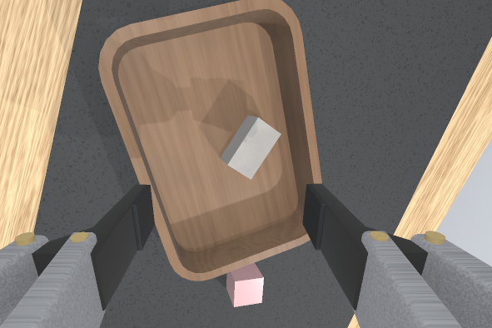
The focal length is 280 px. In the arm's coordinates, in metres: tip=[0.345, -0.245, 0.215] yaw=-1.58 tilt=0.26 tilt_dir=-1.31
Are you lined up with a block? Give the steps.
Block: pixel (250, 146)
Spot straight below the gripper: (191, 153)
Offset right in the image ≈ 0.044 m
Offset up in the image ≈ 0.008 m
Image right, in the arm's axes = (cos(yaw), sin(yaw)) = (cos(-1.58), sin(-1.58)) = (-0.009, -1.000)
Image up, in the arm's axes = (-sin(yaw), cos(yaw)) = (1.000, -0.009)
Move = offset right × image right + offset up × image up = 0.044 × (-0.009, -1.000) + 0.008 × (1.000, -0.009) = (0.008, -0.044) m
Goal = tip + move = (0.345, -0.245) + (0.008, -0.044) = (0.353, -0.289) m
Distance to move = √(0.008² + (-0.044)²) = 0.045 m
Lined up (within 0.02 m)? 0.045 ≥ 0.02, so no
